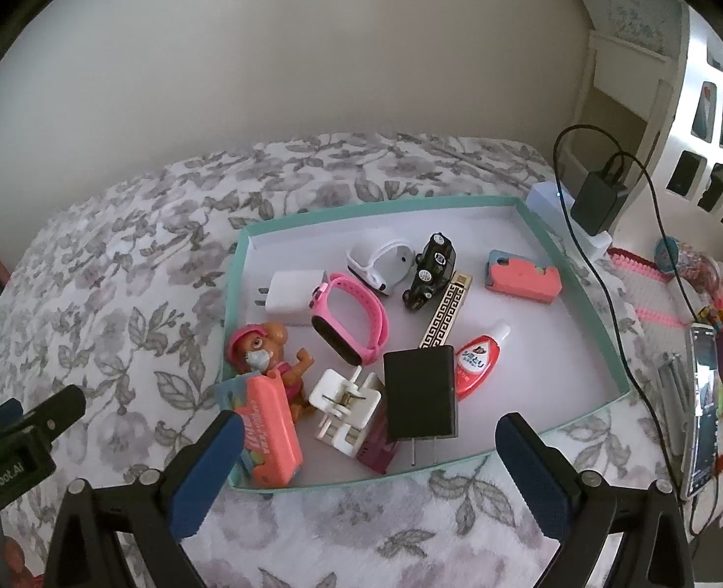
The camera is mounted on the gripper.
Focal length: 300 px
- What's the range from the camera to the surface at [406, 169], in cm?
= 38.1
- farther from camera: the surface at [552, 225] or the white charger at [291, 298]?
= surface at [552, 225]
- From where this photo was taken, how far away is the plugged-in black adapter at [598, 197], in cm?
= 23.0
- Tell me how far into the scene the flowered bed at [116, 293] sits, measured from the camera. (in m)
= 0.285
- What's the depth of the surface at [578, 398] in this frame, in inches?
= 7.2
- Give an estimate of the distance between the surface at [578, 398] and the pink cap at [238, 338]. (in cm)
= 26.2
